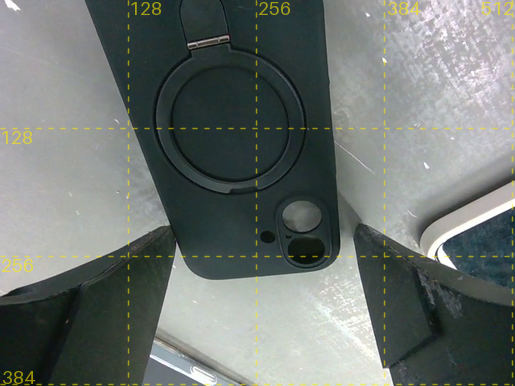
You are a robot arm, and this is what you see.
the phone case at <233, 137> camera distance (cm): 11.7
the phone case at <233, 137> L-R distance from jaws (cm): 1.1 to the left
